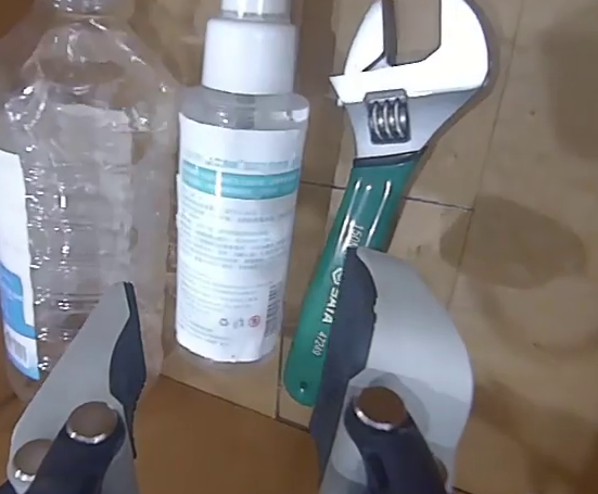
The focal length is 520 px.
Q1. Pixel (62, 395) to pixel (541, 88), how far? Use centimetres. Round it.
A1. 14 centimetres

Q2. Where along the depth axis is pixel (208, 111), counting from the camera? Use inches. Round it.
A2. 6 inches

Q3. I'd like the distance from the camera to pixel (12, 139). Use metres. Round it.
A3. 0.14 metres

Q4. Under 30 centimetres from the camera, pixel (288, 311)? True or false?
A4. true

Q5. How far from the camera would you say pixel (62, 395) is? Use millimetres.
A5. 89 millimetres

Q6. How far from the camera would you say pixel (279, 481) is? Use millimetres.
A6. 192 millimetres

